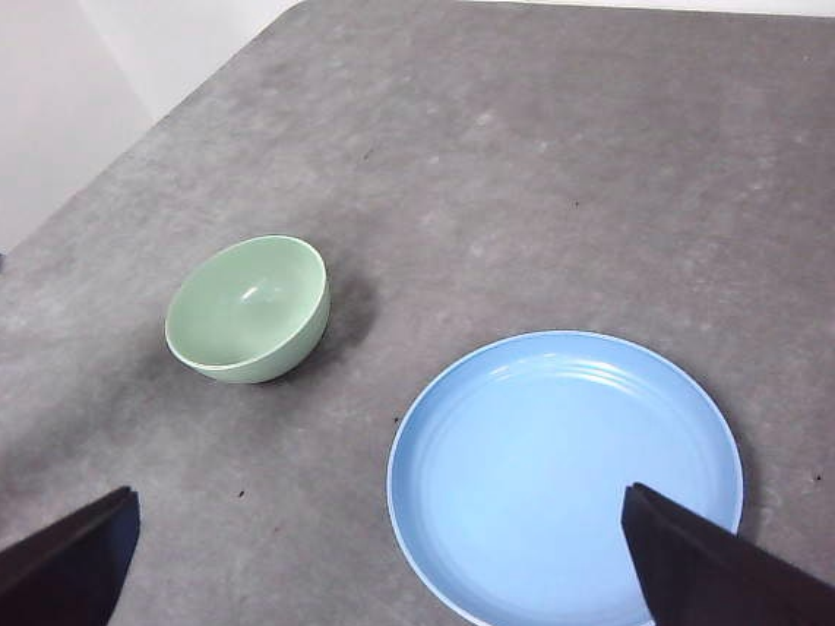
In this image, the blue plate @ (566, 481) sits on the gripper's right.
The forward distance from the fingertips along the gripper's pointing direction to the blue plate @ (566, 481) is 24.6 cm.
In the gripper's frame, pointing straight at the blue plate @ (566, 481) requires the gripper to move down.
